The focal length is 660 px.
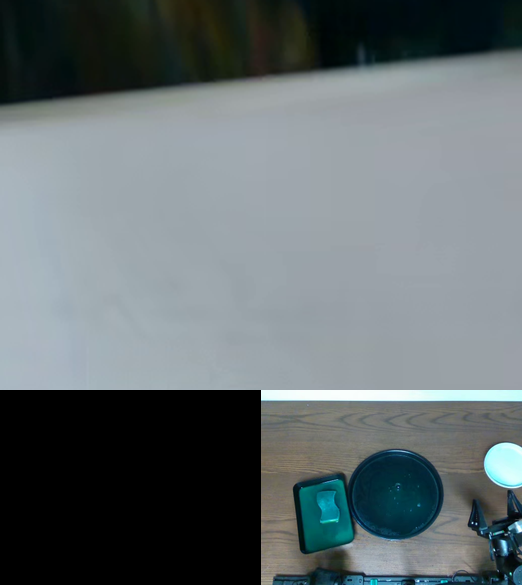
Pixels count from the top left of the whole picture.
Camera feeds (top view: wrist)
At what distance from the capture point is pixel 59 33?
28.55 inches

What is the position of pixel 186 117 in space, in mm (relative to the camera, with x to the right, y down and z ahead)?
(-75, -78, 651)

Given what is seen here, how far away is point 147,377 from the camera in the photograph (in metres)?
0.69

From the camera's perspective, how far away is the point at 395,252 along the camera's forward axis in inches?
24.24

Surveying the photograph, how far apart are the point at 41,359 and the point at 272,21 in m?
0.45

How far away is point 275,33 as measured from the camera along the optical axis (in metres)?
0.66

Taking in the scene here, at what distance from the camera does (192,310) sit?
26.44 inches

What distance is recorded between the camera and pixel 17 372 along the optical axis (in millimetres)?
740

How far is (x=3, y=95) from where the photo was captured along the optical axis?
0.75m

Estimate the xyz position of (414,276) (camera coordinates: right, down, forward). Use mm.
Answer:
(142, 75, 614)

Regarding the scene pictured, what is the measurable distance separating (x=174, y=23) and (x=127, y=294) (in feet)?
0.96

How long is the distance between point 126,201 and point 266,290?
0.566 feet

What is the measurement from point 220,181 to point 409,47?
225mm

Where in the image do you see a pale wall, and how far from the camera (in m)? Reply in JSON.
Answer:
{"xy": [266, 268], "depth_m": 0.647}

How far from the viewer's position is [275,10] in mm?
659
